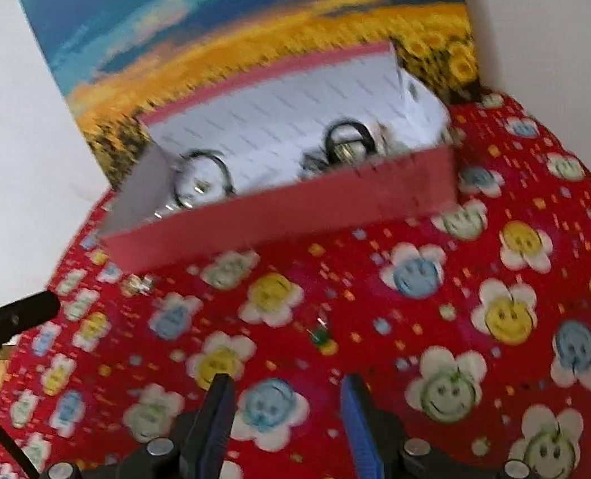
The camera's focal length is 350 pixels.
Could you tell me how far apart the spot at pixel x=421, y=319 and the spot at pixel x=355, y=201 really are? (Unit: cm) 8.5 cm
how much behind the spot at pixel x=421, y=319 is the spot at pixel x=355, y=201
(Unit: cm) 4.7 cm
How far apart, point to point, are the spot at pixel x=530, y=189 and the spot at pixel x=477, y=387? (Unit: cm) 15.8 cm
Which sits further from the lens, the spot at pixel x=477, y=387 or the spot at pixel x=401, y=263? the spot at pixel x=401, y=263
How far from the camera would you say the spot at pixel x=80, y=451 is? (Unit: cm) 15.9 cm
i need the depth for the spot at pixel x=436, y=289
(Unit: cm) 17.8 cm
